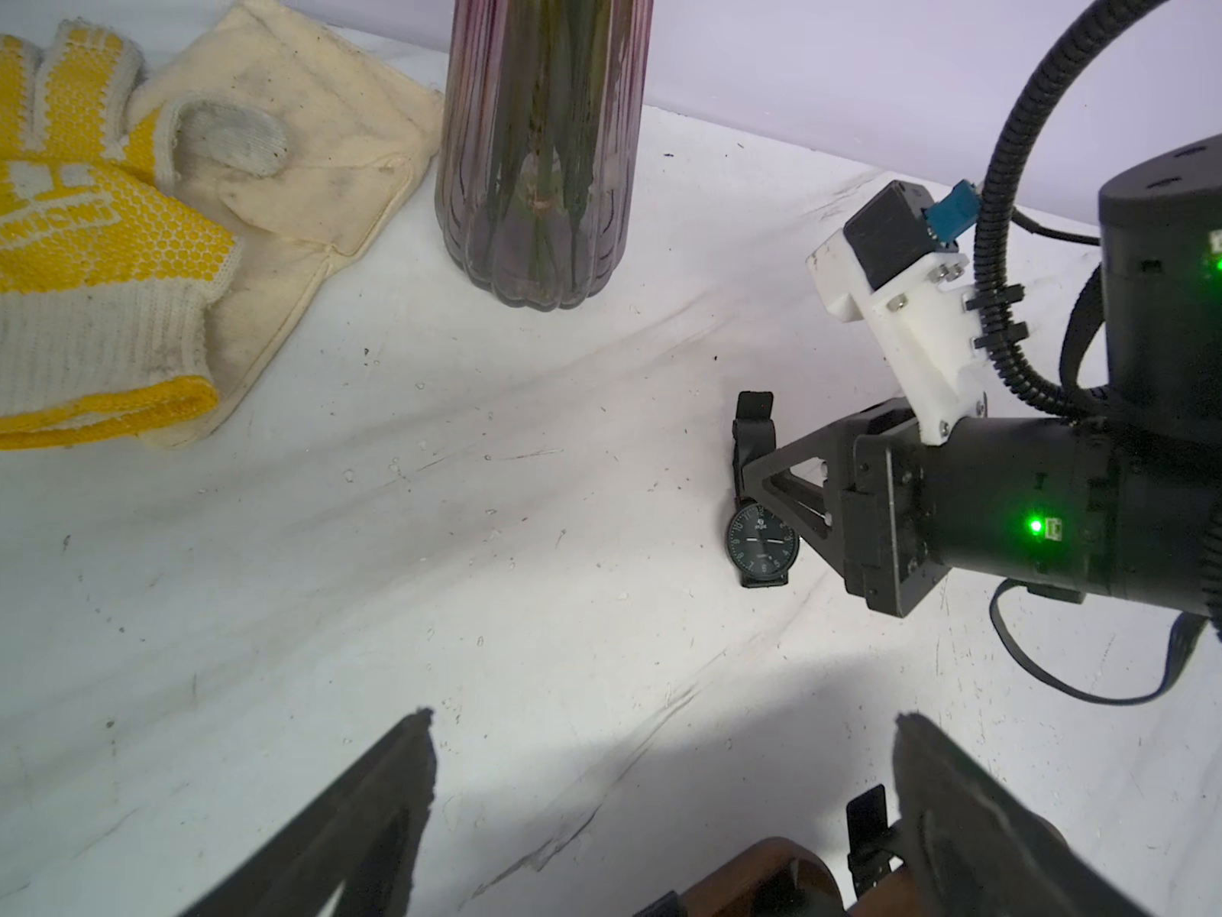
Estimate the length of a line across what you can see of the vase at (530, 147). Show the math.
Physical size: about 8.7 cm
Opposite edges: (444, 138), (634, 158)
Size in pixels = sqrt((634 - 444)^2 + (158 - 138)^2) = 191 px
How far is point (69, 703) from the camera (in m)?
0.18
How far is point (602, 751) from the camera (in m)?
0.23
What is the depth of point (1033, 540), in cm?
17.0
